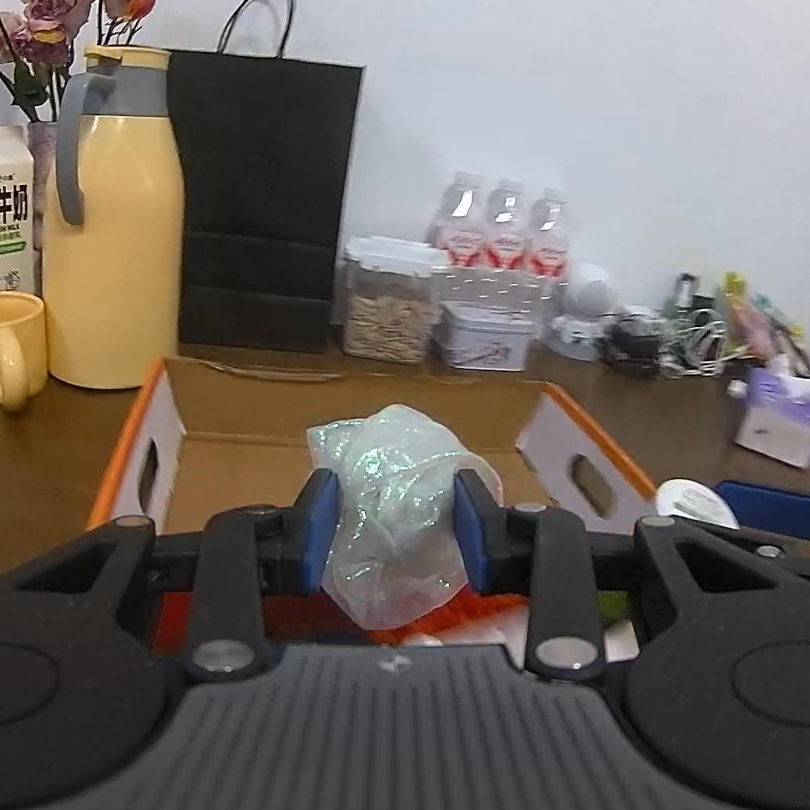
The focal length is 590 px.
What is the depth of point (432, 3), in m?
0.657
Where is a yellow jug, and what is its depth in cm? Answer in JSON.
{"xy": [115, 188], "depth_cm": 44.0}
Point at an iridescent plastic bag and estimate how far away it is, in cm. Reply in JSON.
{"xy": [394, 564], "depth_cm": 14.6}
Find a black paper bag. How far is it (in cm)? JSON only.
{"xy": [263, 130], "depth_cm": 58.2}
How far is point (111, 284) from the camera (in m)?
0.466
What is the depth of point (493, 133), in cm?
73.3
